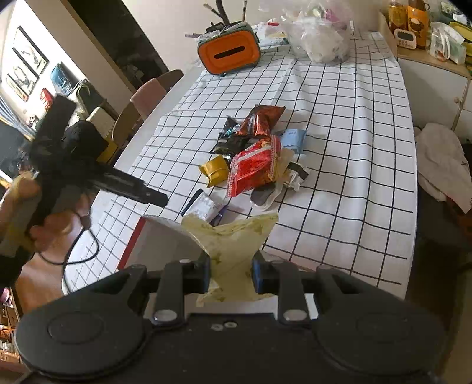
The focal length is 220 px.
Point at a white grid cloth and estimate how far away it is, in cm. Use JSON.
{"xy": [339, 118], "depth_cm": 39.9}
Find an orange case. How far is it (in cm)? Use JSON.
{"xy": [228, 53], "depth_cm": 57.5}
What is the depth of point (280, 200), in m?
0.36
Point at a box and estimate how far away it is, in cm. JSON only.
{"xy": [165, 239], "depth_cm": 35.9}
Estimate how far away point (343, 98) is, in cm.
42.2
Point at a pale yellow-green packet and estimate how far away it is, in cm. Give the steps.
Location: (233, 239)
Edges: (229, 222), (232, 301)
Apparent span = sqrt((232 - 229)**2 + (301 - 222)**2) = 79 px
True span ~ 5.0 cm
Distance from the camera = focal length * true span / apparent span = 220 * 5.0 / 79 = 13.9 cm
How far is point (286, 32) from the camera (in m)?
0.50
